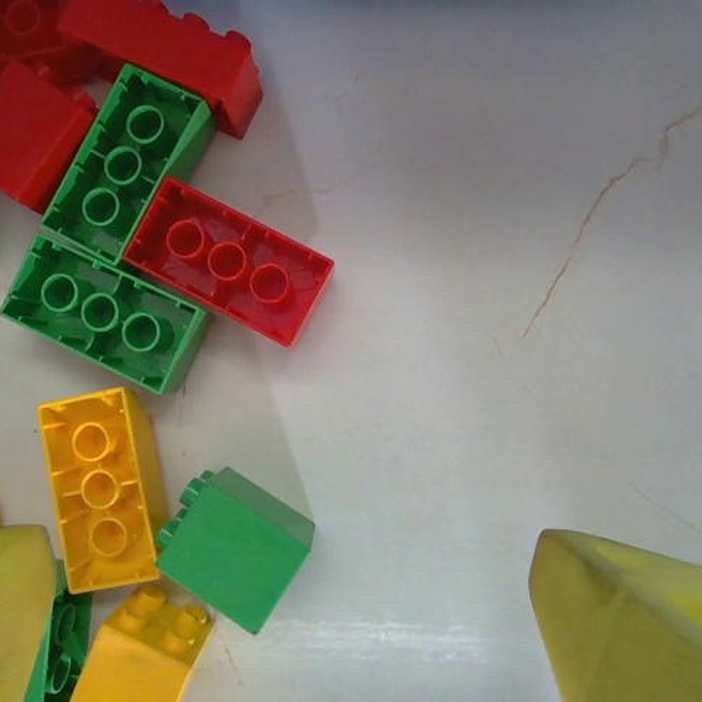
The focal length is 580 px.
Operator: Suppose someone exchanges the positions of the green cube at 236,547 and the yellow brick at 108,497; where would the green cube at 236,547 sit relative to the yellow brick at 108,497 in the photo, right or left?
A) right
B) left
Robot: B
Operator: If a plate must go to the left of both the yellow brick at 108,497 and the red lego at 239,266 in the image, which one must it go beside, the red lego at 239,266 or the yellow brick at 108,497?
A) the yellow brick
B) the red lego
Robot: A
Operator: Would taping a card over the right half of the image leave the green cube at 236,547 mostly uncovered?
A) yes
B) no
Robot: A
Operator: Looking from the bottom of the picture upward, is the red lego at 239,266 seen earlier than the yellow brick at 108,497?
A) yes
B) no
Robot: B
